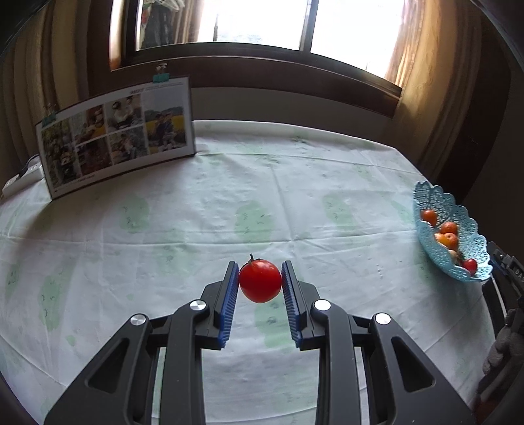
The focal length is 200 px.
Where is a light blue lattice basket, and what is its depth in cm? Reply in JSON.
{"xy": [426, 196], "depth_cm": 28.1}
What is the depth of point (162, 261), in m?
0.184
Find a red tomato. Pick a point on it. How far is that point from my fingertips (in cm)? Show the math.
Where the fingertips would meet: at (258, 268), depth ≈ 13.1 cm
Red tomato: at (259, 278), depth ≈ 11.7 cm
Ahead = object depth - fingertip depth = 11.7 - 13.1 = -1.4 cm
Right of the fingertips ≈ 0.0 cm
Down from the fingertips ≈ 0.3 cm
Distance = √(ahead² + right² + down²) = √((-1.4)² + 0.0² + 0.3²) = 1.4 cm
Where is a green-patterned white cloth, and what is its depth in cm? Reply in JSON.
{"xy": [139, 241], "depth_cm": 19.5}
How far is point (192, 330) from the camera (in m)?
0.063
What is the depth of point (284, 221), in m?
0.243
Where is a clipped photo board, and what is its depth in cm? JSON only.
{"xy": [124, 130], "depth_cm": 24.7}
